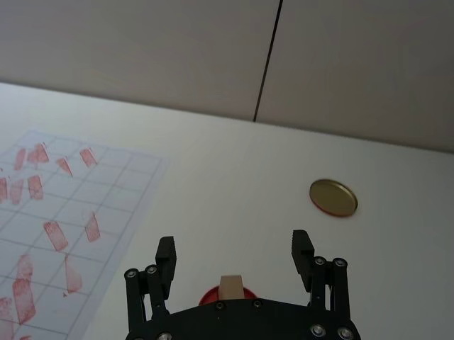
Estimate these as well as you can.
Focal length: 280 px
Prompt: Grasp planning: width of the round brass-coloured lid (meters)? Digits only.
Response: 0.065

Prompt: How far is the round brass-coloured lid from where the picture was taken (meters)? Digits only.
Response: 0.372

